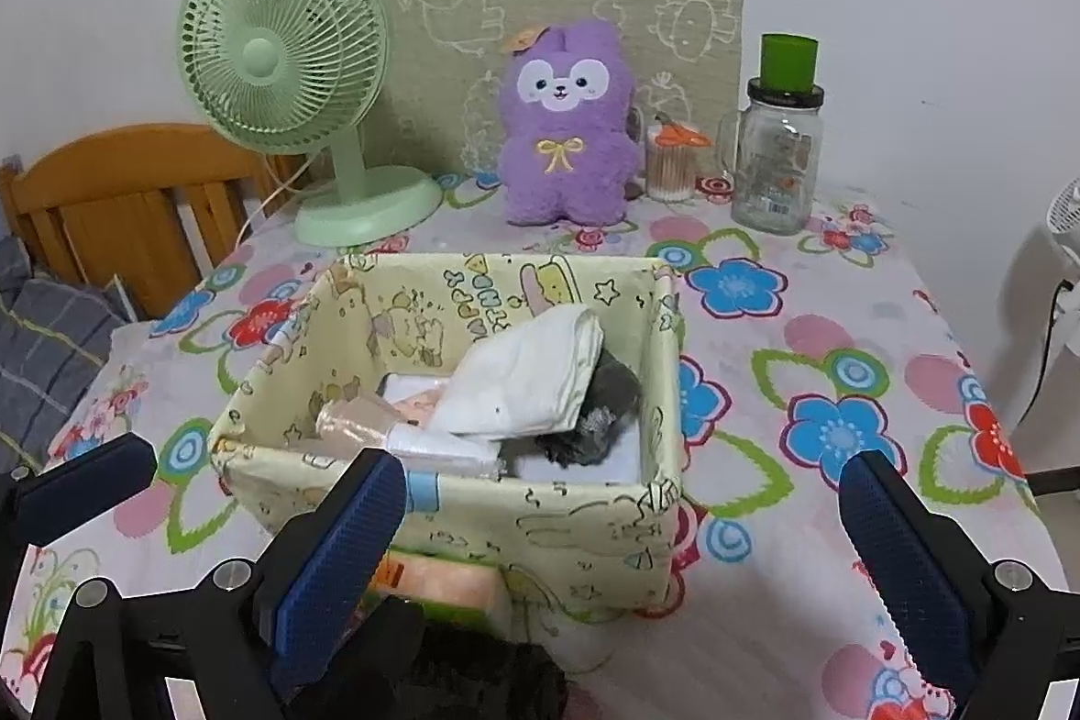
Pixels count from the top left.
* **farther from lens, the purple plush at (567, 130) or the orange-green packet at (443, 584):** purple plush
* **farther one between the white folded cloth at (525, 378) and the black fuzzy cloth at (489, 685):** white folded cloth
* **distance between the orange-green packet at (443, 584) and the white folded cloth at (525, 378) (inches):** 4.1
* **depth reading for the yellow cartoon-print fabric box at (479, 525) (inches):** 7.5
